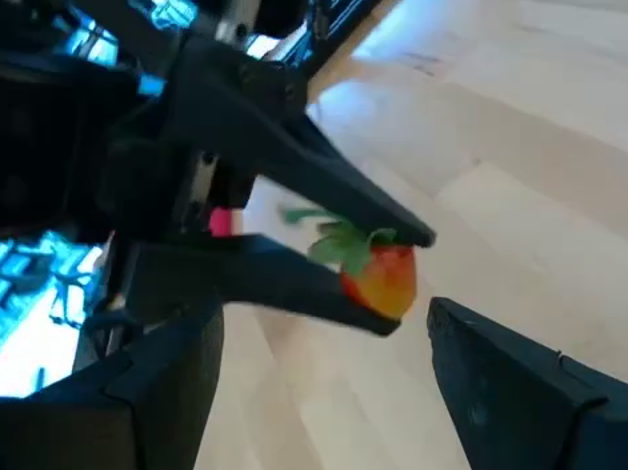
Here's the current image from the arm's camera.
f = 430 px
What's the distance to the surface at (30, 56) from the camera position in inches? 4.1
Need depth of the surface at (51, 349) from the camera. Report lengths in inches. 104.5
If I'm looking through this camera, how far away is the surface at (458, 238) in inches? 12.7
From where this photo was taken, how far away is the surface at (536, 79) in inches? 13.8
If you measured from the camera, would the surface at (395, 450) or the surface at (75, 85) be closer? surface at (75, 85)
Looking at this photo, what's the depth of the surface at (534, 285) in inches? 10.8
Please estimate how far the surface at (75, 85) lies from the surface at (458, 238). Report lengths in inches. 10.7
